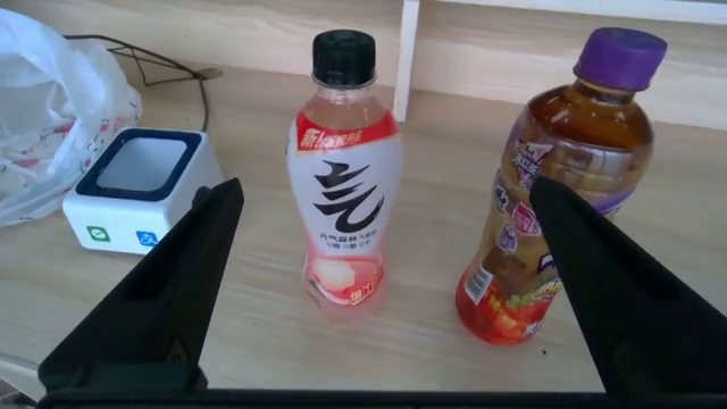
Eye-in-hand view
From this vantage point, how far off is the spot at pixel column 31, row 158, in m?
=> 0.445 m, roughly.
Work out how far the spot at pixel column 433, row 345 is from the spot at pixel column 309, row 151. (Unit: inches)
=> That's roughly 7.5 in.
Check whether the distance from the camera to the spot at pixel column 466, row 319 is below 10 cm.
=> no
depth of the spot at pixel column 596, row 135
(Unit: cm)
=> The camera is 16.5 cm from the spot at pixel column 596, row 135.
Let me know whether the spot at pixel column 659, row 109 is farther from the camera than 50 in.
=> no
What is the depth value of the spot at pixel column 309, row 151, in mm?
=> Around 181 mm.
